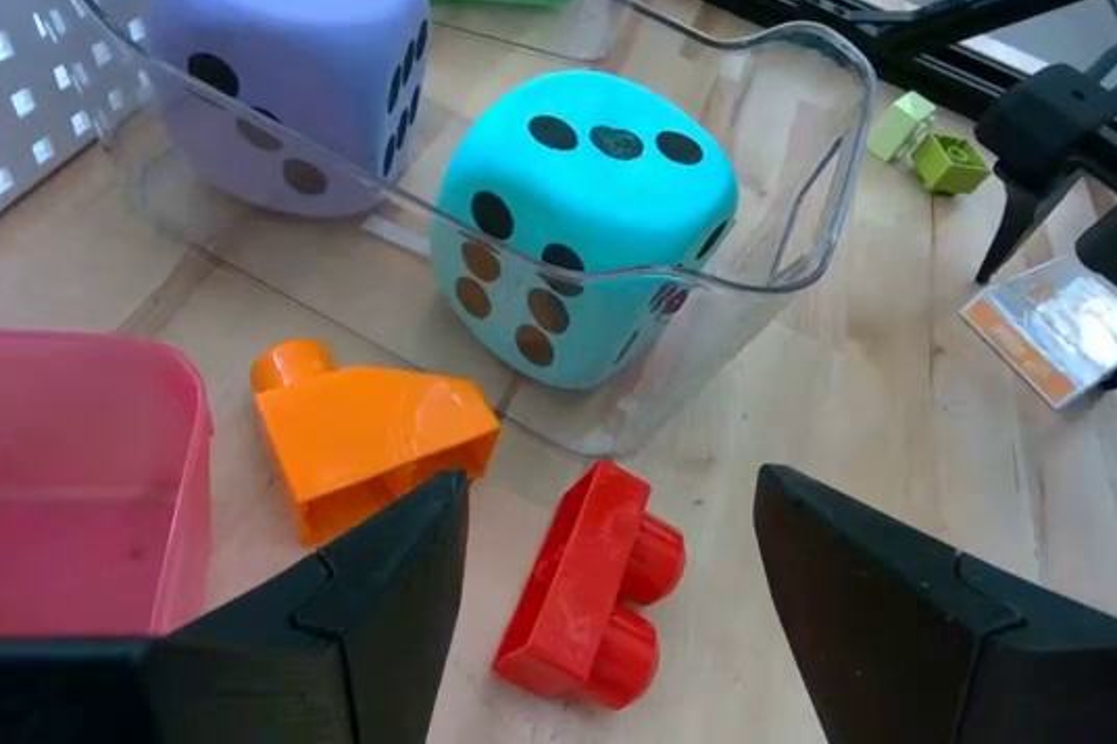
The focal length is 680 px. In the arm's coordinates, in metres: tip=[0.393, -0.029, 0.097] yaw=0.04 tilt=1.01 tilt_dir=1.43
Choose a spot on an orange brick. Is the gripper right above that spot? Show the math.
Orange brick: at (367, 436)
Going straight down, the gripper lands at: (502, 645)
Offset right in the image ≈ -0.044 m
Offset up in the image ≈ 0.052 m
Image right, in the arm's axes = (cos(yaw), sin(yaw)) = (cos(0.04), sin(0.04)) = (0.999, 0.040)
Image up, in the arm's axes = (-sin(yaw), cos(yaw)) = (-0.040, 0.999)
Move = offset right × image right + offset up × image up = -0.044 × (0.999, 0.040) + 0.052 × (-0.040, 0.999) = (-0.046, 0.050) m
Goal = tip + move = (0.393, -0.029) + (-0.046, 0.050) = (0.347, 0.021) m
Length of the move = √((-0.046)² + 0.050²) = 0.068 m
Lined up (within 0.02 m)? 0.068 ≥ 0.02, so no
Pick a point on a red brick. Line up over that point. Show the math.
Red brick: at (592, 588)
Going straight down, the gripper lands at: (502, 645)
Offset right in the image ≈ 0.022 m
Offset up in the image ≈ 0.012 m
Image right, in the arm's axes = (cos(yaw), sin(yaw)) = (cos(0.04), sin(0.04)) = (0.999, 0.040)
Image up, in the arm's axes = (-sin(yaw), cos(yaw)) = (-0.040, 0.999)
Move = offset right × image right + offset up × image up = 0.022 × (0.999, 0.040) + 0.012 × (-0.040, 0.999) = (0.021, 0.013) m
Goal = tip + move = (0.393, -0.029) + (0.021, 0.013) = (0.414, -0.016) m
Length of the move = √(0.021² + 0.013²) = 0.025 m
Lined up before the move (within 0.02 m)? 0.025 ≥ 0.02, so no
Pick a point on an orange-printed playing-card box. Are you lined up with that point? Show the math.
Orange-printed playing-card box: at (1061, 328)
Going straight down, the gripper lands at: (502, 645)
Offset right in the image ≈ 0.279 m
Offset up in the image ≈ 0.169 m
Image right, in the arm's axes = (cos(yaw), sin(yaw)) = (cos(0.04), sin(0.04)) = (0.999, 0.040)
Image up, in the arm's axes = (-sin(yaw), cos(yaw)) = (-0.040, 0.999)
Move = offset right × image right + offset up × image up = 0.279 × (0.999, 0.040) + 0.169 × (-0.040, 0.999) = (0.272, 0.180) m
Goal = tip + move = (0.393, -0.029) + (0.272, 0.180) = (0.665, 0.151) m
Length of the move = √(0.272² + 0.180²) = 0.326 m
Lined up (within 0.02 m)? 0.326 ≥ 0.02, so no
